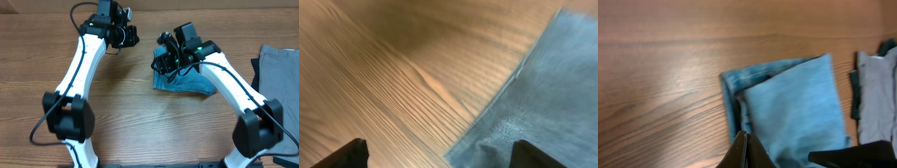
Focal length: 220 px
**Exercise: find the lateral displacement from the fingertips to the jeans at (581, 86). Round it.**
right 14 centimeters

**Does the TCP fall short of the jeans at (581, 86) after 30 centimeters along its heading?**
no

